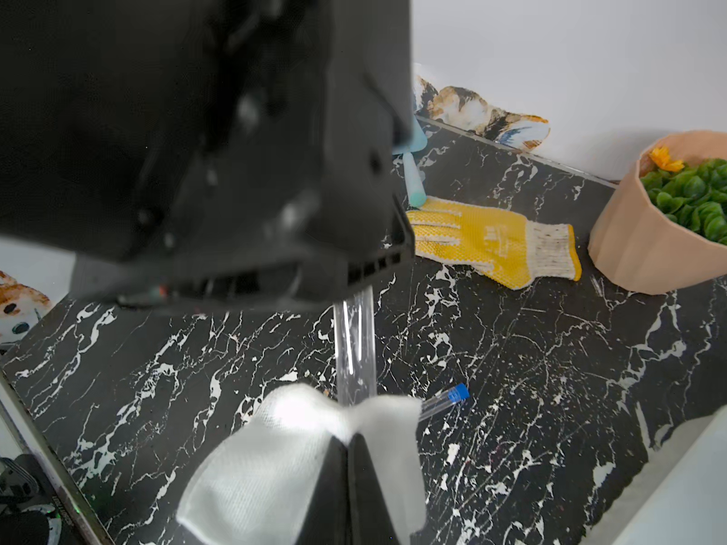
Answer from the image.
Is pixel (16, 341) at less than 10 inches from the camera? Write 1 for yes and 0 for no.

0

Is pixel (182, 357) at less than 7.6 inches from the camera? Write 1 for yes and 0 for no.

0

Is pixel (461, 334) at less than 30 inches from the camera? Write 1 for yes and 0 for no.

1

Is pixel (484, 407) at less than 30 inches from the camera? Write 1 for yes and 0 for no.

1

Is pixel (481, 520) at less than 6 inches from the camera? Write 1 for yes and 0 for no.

0

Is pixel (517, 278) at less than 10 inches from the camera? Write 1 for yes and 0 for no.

0

